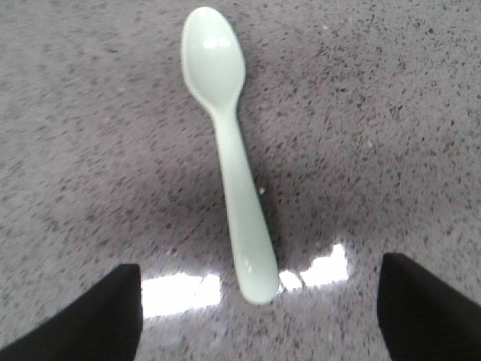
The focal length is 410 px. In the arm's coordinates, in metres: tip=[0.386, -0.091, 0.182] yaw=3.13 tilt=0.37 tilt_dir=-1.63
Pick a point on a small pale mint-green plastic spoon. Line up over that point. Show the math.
Small pale mint-green plastic spoon: at (213, 58)
Where the gripper would land: (251, 235)
Error right in the image ≈ -0.022 m
Error up in the image ≈ 0.093 m
Image right, in the arm's axes = (cos(yaw), sin(yaw)) = (cos(3.13), sin(3.13)) = (-1.000, 0.012)
Image up, in the arm's axes = (-sin(yaw), cos(yaw)) = (-0.012, -1.000)
Move = error right × image right + error up × image up = -0.022 × (-1.000, 0.012) + 0.093 × (-0.012, -1.000) = (0.021, -0.093) m
Target = tip + move = (0.386, -0.091) + (0.021, -0.093) = (0.407, -0.184) m
Length of the move = √(0.021² + (-0.093)²) = 0.095 m
Lined up before moving (within 0.02 m)? 0.095 ≥ 0.02, so no
